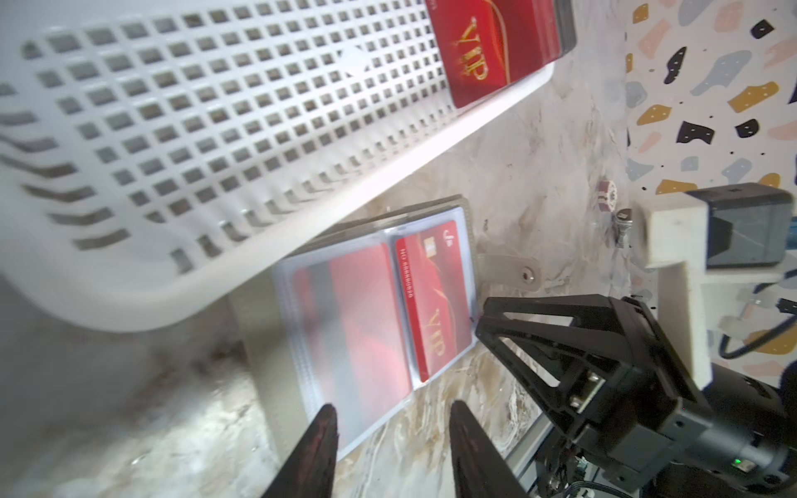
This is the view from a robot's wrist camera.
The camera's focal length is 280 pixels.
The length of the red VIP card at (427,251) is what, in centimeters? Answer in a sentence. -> Taking its longest dimension, the red VIP card at (427,251) measures about 8.7cm.
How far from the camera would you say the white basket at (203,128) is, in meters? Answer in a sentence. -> The camera sees the white basket at (203,128) at a depth of 0.109m.
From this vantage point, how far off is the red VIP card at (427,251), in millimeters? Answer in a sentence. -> Along the camera's viewing axis, the red VIP card at (427,251) is 184mm out.
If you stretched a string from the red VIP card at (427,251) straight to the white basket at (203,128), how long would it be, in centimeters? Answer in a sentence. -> Measured point to point, the red VIP card at (427,251) and the white basket at (203,128) are 13.0cm apart.
